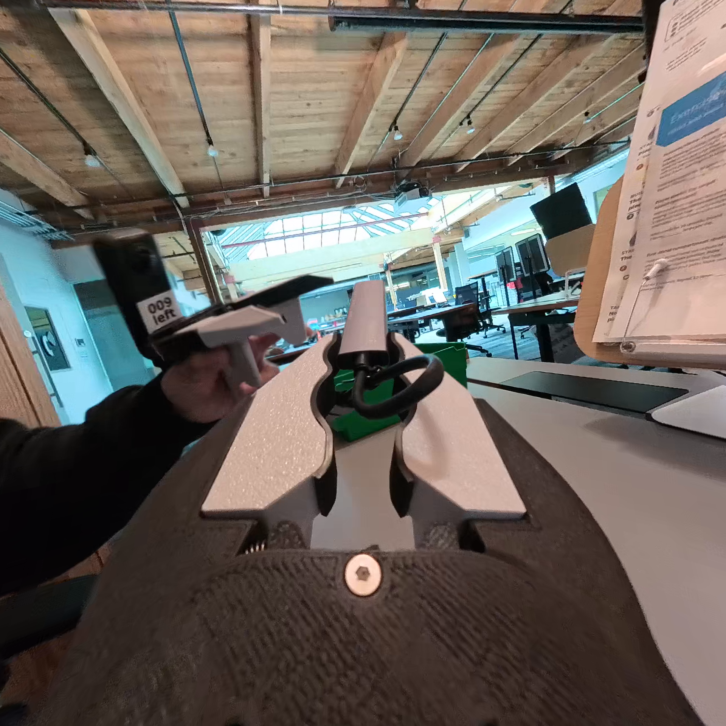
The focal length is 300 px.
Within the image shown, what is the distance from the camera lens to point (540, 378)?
1.932 feet

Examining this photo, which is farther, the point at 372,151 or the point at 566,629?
the point at 372,151

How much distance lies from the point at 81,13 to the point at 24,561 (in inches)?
131.58

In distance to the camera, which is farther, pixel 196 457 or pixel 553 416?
pixel 553 416

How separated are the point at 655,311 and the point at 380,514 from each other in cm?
33.8

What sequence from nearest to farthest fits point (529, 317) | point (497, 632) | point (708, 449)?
point (497, 632), point (708, 449), point (529, 317)

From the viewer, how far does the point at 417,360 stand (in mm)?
109

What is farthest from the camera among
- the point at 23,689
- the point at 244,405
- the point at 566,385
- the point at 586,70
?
the point at 586,70

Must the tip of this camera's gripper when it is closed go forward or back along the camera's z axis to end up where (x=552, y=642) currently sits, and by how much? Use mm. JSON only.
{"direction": "back", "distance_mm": 110}

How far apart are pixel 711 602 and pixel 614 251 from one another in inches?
13.17

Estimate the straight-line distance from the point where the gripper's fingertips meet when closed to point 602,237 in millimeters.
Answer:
390

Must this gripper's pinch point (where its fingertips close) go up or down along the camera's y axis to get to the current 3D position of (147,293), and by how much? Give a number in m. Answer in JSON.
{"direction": "up", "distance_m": 0.045}

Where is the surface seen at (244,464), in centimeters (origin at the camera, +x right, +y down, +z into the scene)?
(-2.8, 2.4, 7.2)

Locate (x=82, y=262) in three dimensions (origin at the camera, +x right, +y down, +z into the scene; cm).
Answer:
(-408.6, -145.7, 443.9)

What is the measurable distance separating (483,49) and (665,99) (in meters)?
4.47

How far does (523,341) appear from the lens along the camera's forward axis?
4466 mm

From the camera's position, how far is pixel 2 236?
343.4cm

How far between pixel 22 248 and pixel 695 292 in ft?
18.96

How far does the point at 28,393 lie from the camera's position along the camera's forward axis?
26.18 inches

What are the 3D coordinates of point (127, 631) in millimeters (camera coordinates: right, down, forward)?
(-36, 41, 46)

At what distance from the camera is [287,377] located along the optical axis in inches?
3.98

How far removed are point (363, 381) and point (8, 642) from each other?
49.7 centimetres

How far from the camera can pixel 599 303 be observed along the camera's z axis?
0.36 metres

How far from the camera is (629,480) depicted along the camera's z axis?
0.899 ft

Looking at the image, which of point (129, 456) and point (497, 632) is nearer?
point (497, 632)

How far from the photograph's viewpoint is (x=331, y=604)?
0.05 meters

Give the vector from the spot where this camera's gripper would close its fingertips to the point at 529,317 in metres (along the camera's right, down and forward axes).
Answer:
(1.155, -0.304, 1.955)
